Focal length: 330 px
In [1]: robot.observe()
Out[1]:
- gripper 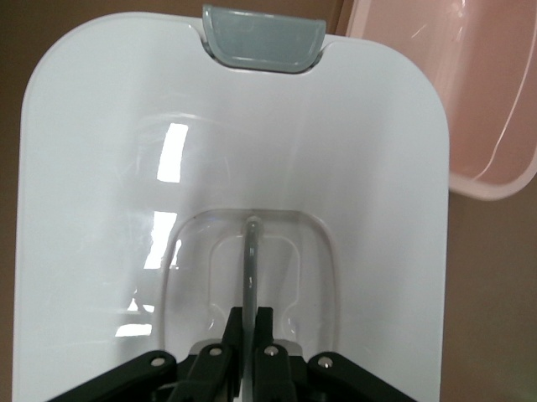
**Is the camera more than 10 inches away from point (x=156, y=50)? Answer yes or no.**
no

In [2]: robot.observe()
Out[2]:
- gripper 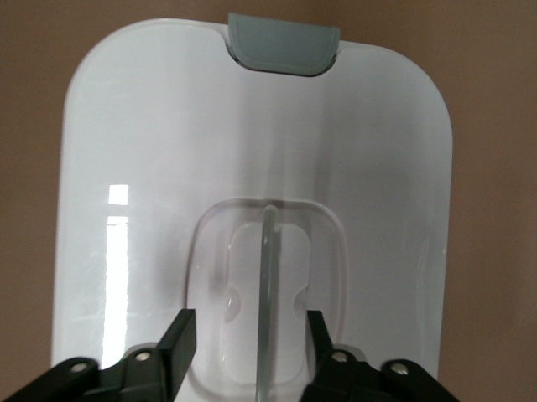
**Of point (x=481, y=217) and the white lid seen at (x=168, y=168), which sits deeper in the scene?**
point (x=481, y=217)

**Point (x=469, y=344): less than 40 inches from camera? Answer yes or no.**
yes

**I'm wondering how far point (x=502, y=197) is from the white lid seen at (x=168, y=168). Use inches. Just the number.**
14.6

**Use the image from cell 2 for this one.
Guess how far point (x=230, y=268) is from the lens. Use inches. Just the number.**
8.0

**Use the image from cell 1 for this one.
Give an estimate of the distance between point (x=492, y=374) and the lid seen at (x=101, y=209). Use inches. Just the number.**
22.3

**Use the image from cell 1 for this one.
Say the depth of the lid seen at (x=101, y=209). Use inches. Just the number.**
6.6

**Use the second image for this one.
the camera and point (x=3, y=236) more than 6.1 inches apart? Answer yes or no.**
yes

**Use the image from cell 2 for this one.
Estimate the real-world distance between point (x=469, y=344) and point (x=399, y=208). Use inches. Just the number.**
10.2

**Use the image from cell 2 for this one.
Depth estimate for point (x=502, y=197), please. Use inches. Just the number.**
14.5

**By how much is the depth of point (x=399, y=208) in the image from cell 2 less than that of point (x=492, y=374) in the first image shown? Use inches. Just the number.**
9.8

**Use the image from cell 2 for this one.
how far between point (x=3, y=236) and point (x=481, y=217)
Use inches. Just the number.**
19.3

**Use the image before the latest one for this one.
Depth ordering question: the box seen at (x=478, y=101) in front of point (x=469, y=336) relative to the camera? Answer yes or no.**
yes

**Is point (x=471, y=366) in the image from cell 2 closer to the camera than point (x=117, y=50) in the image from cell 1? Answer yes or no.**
no

